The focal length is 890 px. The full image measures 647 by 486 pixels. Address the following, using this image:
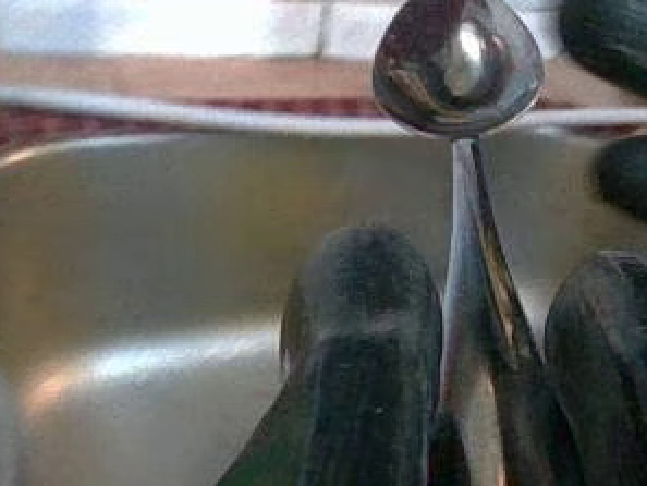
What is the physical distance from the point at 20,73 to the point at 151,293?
0.131 metres

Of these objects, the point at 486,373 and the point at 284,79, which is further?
the point at 284,79

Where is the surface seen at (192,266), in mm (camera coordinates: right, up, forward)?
(-71, -13, 495)

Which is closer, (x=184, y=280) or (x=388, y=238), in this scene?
(x=388, y=238)

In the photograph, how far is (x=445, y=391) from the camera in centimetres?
9.4

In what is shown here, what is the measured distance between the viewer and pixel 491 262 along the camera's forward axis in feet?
0.355

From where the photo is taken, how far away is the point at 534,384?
0.091 metres

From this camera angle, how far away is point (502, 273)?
0.107 m

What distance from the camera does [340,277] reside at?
0.089 metres

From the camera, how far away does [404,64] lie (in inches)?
4.91

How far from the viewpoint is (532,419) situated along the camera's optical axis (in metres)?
0.087

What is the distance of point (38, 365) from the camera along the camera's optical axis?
0.455 m

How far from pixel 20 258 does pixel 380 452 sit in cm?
38.9

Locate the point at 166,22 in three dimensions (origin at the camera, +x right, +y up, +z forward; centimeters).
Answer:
(-8.8, 12.4, 51.1)

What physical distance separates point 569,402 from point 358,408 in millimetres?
30

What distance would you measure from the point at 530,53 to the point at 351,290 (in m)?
0.064

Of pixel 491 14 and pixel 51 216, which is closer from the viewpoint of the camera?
pixel 491 14

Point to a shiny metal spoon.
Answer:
(462, 158)
